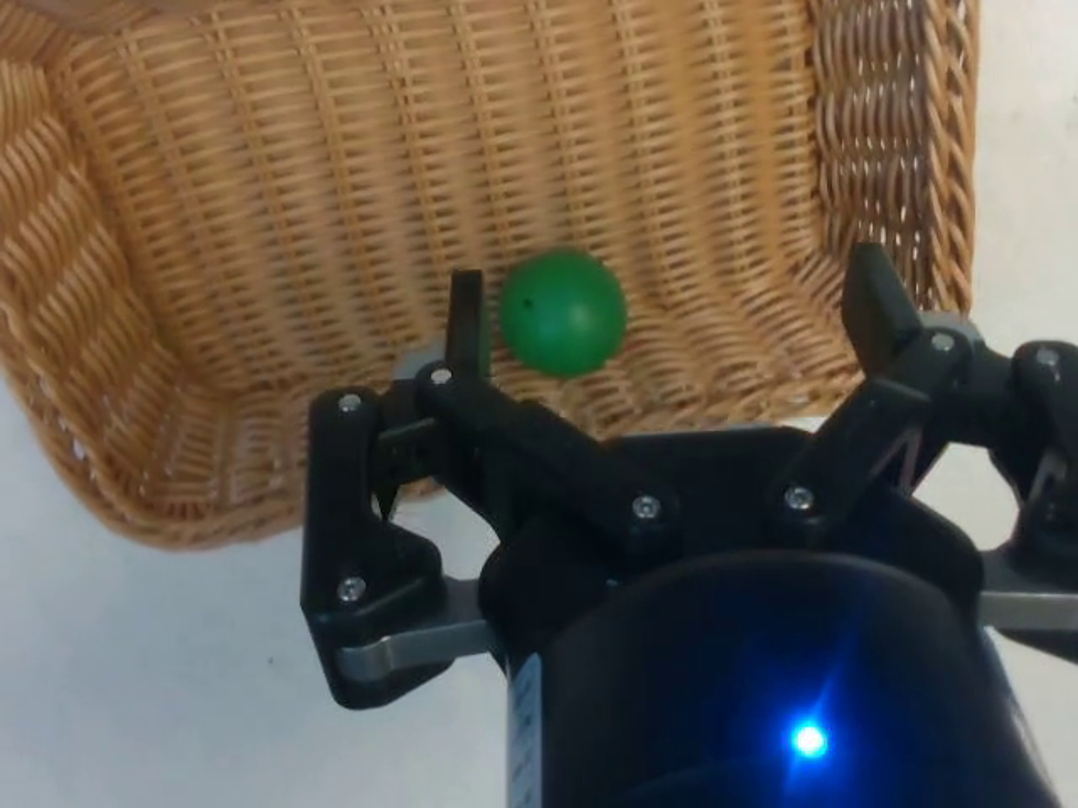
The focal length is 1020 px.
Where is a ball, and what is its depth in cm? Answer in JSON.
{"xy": [563, 312], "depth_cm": 34.3}
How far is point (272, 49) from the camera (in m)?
0.33
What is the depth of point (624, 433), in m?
0.35
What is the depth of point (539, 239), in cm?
37.0
